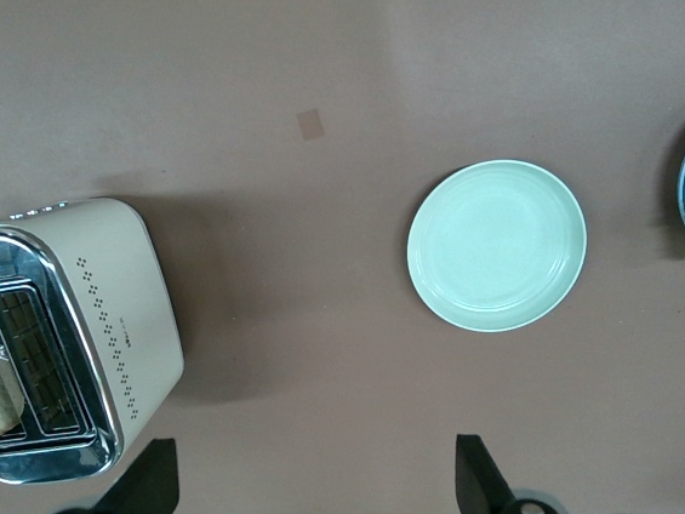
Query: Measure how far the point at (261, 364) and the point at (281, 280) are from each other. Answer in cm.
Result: 11.8 centimeters
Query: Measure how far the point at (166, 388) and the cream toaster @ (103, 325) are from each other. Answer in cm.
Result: 14.2 centimeters
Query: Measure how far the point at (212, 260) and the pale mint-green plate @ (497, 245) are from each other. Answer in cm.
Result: 33.5 centimeters
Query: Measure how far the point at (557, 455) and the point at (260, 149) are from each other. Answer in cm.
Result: 54.8 centimeters
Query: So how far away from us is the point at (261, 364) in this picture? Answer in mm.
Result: 601 millimeters
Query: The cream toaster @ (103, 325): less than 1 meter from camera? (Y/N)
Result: Y
